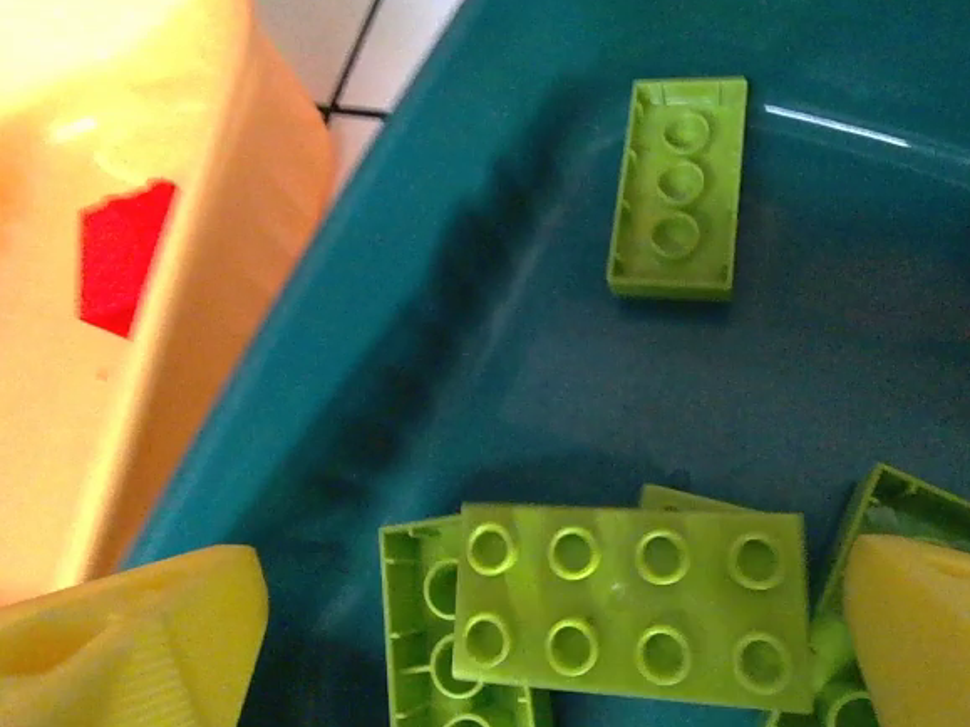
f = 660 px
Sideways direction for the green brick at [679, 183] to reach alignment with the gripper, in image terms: left.
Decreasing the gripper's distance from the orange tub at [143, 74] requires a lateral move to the left.
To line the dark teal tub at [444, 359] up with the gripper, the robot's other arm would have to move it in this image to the right.
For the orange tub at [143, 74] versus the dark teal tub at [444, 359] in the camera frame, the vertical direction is up.
